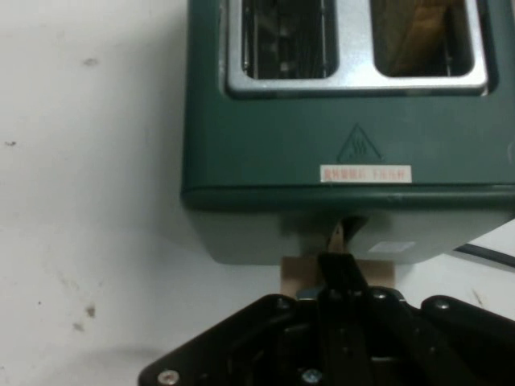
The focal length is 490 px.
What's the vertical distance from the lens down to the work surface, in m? 0.317 meters.
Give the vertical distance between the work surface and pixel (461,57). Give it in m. 0.158 meters.
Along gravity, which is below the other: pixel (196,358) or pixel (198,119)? Pixel (198,119).
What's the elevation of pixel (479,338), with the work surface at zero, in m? 0.185 meters.
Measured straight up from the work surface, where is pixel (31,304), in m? 0.000 meters.
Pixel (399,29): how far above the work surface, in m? 0.145 meters.
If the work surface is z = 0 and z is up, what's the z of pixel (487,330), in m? 0.186 meters.
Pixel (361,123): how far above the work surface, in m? 0.165 meters.
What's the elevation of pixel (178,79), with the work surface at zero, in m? 0.000 meters.
